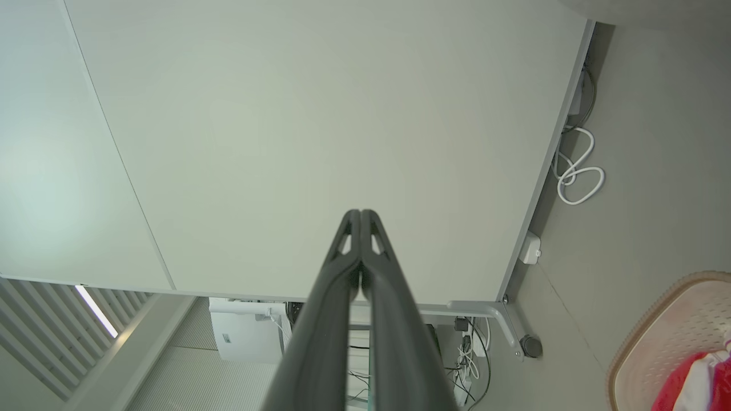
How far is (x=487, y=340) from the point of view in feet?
4.029

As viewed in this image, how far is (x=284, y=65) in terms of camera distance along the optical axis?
2.071 ft

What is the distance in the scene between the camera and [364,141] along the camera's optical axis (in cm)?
71.4

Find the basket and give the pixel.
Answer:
[679, 325]

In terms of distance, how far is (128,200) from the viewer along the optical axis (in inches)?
32.72

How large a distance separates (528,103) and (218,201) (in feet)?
2.850

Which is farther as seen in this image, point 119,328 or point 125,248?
point 119,328

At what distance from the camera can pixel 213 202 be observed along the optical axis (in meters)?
0.826

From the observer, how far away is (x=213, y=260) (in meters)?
0.942

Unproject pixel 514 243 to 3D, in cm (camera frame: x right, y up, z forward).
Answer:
(47.1, -12.0, 85.9)

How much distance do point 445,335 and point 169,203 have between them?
1884 millimetres

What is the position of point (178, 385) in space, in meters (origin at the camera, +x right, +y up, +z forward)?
(-1.663, -1.635, 2.449)

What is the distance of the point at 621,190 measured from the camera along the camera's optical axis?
570 millimetres

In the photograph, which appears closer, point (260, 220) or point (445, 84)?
point (445, 84)

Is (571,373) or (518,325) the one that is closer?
(571,373)

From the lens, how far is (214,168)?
767mm

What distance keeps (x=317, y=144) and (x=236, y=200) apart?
30.6cm

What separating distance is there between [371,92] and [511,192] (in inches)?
18.50
